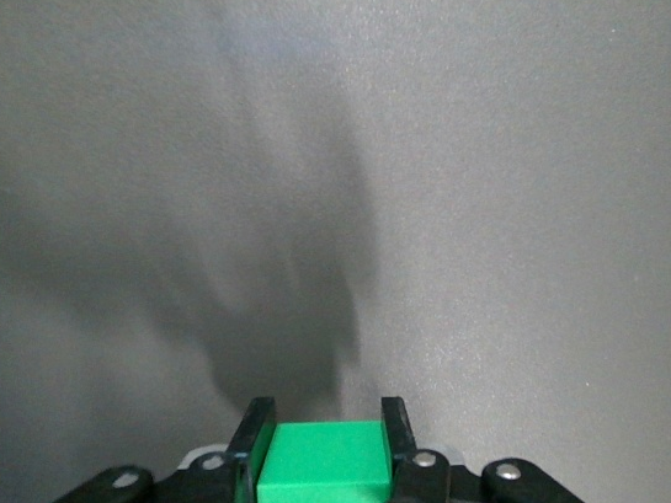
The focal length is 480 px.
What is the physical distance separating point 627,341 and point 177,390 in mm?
180

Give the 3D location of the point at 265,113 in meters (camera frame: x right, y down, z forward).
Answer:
(-0.023, -0.045, 0.160)

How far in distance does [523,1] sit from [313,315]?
0.424 feet

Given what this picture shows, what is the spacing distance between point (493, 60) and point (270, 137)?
0.079 m

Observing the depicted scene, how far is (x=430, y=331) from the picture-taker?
18.2cm

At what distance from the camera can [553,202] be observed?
6.80 inches

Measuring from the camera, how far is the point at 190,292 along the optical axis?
172 millimetres

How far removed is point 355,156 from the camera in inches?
6.48

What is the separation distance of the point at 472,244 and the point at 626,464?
5.10 inches

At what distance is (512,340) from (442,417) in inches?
1.69

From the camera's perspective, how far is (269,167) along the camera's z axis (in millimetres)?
164

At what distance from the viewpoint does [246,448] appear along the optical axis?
12.7 centimetres

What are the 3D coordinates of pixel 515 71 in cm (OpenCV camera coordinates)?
(6.1, -6.1, 16.1)

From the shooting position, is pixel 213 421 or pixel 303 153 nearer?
pixel 303 153

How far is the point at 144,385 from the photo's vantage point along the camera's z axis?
0.180 meters

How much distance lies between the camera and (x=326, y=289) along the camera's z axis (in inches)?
6.91

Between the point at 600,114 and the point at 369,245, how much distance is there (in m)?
0.094

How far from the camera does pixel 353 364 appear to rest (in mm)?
183

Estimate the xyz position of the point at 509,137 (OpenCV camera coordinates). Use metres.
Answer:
(0.061, -0.040, 0.166)

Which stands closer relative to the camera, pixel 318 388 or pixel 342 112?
pixel 342 112

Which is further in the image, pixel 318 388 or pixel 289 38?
pixel 318 388
